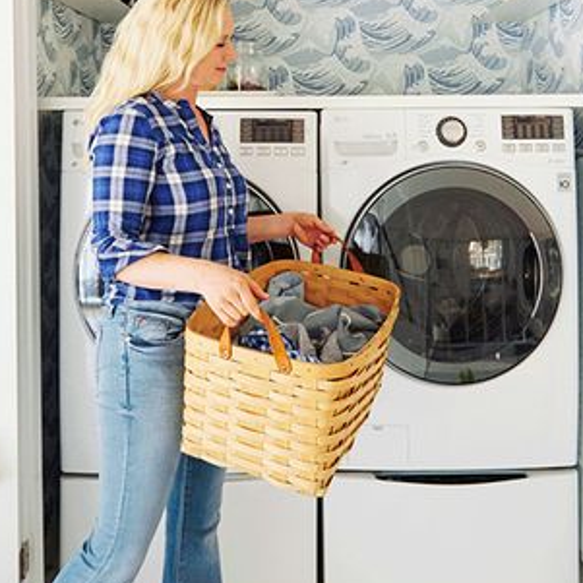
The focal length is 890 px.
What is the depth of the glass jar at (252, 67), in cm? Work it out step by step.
Edges: (250, 42), (250, 91)
Physical size ≈ 16.7 cm
Size in the image = 91 − 42 = 49 px
Distance from the camera = focal length × physical size / size in the image = 890 × 16.7 / 49 = 303.3 cm
